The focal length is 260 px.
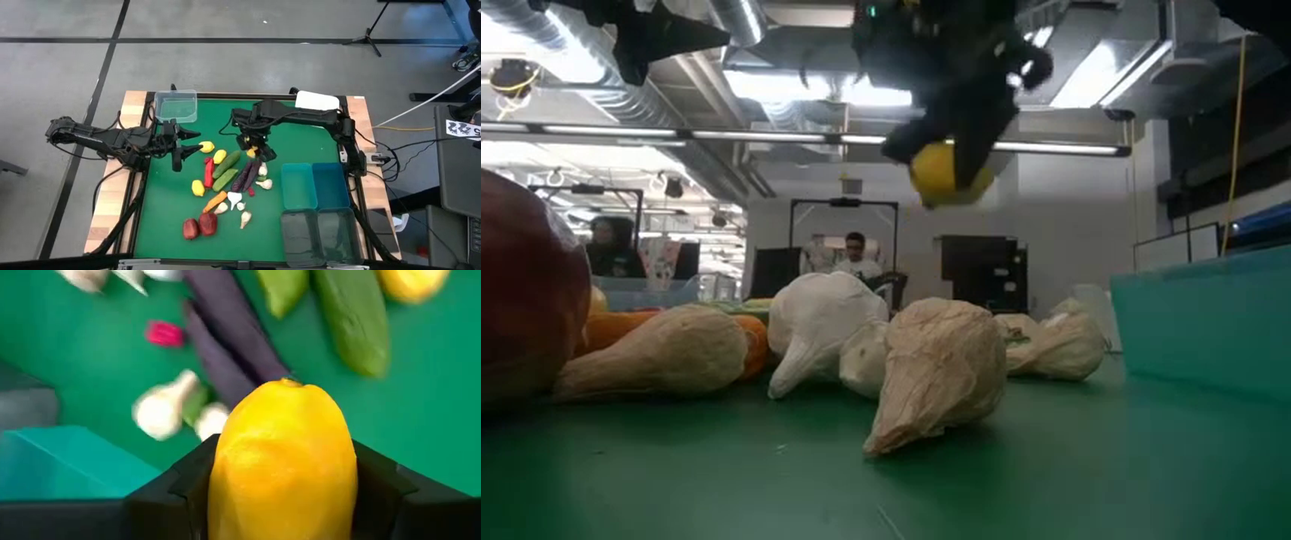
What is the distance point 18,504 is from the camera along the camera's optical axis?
3.6cm

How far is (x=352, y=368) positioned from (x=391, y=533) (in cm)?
17.1

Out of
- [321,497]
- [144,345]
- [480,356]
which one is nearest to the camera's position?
[321,497]

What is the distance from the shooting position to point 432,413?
8.32 inches

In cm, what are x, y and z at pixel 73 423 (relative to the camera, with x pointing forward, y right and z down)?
(29.9, -19.2, 2.1)

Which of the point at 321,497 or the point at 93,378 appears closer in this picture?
the point at 321,497

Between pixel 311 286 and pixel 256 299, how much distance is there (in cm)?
4.9

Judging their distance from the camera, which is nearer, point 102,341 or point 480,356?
point 480,356

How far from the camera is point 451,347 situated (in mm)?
204

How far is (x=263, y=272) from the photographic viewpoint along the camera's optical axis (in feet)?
0.67

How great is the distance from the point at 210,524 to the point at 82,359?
0.28 meters

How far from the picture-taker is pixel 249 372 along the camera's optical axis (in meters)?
0.22

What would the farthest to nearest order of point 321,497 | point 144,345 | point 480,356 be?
point 144,345
point 480,356
point 321,497

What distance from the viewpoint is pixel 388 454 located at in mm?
223

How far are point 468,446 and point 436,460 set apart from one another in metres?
0.03

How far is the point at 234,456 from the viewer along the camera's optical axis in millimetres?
73

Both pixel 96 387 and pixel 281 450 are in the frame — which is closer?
pixel 281 450

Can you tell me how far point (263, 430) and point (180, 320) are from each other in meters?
0.21

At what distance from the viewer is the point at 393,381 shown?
0.21m

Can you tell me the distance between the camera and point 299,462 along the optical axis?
70 mm

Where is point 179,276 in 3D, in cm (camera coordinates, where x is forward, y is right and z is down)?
(23.3, -5.5, -11.6)

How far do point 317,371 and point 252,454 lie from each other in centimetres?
17.6

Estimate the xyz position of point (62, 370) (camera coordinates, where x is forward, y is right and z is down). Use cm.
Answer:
(29.7, -20.3, -4.0)
